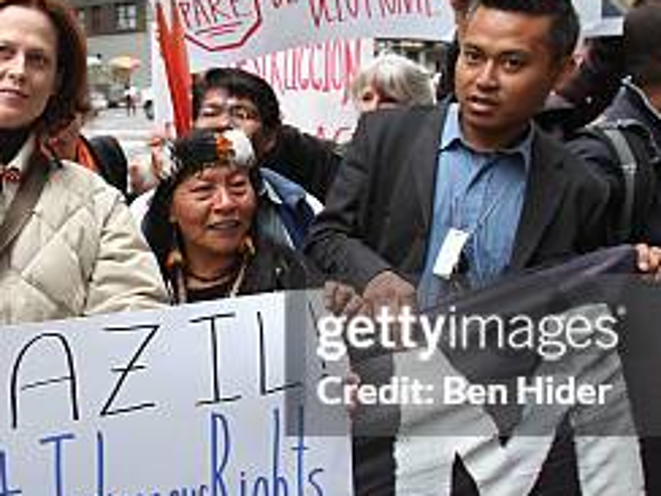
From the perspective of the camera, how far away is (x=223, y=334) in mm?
1664

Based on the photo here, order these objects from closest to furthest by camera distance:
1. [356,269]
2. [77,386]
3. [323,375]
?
1. [77,386]
2. [323,375]
3. [356,269]

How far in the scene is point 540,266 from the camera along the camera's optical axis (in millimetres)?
2246

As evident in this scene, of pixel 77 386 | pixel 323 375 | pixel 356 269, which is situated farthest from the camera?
pixel 356 269

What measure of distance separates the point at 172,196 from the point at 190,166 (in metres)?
0.10

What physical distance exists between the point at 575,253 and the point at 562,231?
0.09m

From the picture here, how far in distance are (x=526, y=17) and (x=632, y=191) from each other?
1.81ft

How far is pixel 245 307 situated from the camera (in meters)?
1.68

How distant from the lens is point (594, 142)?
103 inches

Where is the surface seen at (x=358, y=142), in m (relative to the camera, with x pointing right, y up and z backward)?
(0.07, 0.28, -2.49)

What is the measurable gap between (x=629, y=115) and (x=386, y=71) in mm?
1405

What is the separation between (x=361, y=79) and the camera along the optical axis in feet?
13.1

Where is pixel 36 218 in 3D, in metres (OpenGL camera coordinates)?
(-0.61, 0.06, -1.89)

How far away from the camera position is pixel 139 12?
48.9m

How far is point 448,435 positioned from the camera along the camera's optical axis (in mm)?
1955

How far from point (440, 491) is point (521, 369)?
294mm

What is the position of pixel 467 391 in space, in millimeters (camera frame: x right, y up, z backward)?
(254, -277, -1974)

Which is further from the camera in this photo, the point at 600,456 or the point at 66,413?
the point at 600,456

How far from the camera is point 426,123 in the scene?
2451 millimetres

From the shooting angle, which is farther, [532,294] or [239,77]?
[239,77]

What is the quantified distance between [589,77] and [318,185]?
1.17m

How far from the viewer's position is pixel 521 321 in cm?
201

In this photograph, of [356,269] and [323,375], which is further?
[356,269]
